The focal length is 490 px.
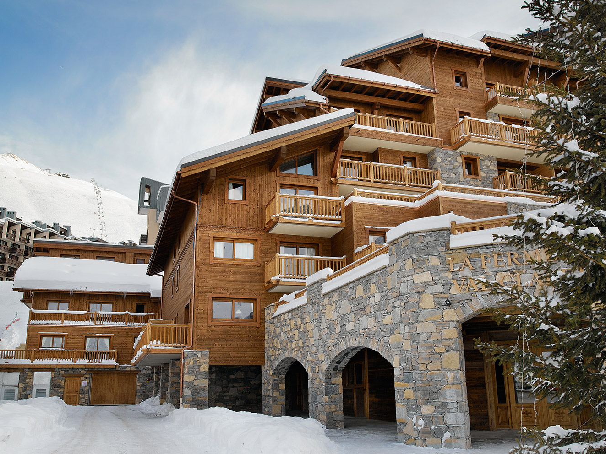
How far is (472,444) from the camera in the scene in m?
9.43

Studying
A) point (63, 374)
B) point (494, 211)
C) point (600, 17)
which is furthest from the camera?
point (63, 374)

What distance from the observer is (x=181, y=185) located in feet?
58.8

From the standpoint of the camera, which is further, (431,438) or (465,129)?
(465,129)

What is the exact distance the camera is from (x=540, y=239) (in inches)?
199

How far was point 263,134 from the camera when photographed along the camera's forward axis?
725 inches

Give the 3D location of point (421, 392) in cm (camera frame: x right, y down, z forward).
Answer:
(223, 312, 923)

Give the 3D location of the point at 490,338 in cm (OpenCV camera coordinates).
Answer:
(465, 277, 1209)

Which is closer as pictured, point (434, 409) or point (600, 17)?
point (600, 17)

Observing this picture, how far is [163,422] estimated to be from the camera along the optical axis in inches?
649

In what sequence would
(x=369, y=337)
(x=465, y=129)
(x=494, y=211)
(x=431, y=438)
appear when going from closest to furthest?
1. (x=431, y=438)
2. (x=369, y=337)
3. (x=494, y=211)
4. (x=465, y=129)

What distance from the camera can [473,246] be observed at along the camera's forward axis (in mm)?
9290

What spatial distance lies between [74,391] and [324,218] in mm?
21590

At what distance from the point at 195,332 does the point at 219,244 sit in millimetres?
3280

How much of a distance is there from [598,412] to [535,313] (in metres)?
1.13

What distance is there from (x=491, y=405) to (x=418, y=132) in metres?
13.5

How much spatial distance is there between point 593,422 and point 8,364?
32749 millimetres

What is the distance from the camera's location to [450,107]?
75.9 feet

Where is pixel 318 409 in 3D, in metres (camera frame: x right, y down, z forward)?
(0.42, 4.85, 13.11)

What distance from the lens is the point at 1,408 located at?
14.1 meters

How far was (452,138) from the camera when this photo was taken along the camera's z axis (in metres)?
22.4

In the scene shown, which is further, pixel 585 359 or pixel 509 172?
pixel 509 172

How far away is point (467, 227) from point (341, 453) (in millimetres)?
4873
